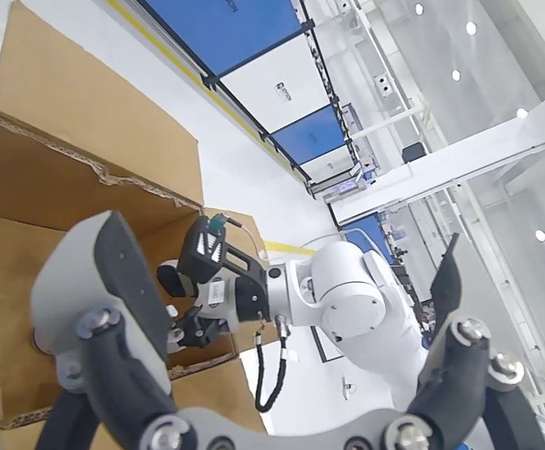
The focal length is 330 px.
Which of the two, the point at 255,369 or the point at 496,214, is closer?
the point at 255,369

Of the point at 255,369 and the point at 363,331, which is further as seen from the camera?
the point at 255,369

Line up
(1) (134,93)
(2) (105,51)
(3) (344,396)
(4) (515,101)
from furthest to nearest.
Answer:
1. (4) (515,101)
2. (3) (344,396)
3. (2) (105,51)
4. (1) (134,93)

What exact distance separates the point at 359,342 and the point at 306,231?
4175 mm

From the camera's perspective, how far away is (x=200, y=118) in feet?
8.550

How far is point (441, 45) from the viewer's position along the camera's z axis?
6.108m

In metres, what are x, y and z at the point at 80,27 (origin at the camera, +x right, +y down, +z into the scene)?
(-0.978, -1.002, 1.656)

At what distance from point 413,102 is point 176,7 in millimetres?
5391

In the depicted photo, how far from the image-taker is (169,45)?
2.530m

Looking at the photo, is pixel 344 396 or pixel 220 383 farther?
pixel 344 396

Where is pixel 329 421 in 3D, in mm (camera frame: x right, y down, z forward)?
(485, 1673, 2755)

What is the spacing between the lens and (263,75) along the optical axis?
3083mm

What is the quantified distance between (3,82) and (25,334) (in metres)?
0.262

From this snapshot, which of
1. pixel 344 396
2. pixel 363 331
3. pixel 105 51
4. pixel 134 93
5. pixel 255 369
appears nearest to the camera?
pixel 363 331

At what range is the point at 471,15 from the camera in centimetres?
527.3

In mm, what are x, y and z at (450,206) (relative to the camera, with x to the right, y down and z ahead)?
(3570, -372, 6401)

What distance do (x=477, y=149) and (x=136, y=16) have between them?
505.0 cm

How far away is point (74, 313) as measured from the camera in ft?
0.266

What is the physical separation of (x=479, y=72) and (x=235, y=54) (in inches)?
190.21

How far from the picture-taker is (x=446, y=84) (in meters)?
6.125

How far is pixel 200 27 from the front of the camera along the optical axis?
8.084ft

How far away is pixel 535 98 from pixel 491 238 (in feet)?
8.340

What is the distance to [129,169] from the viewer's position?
39.0 cm
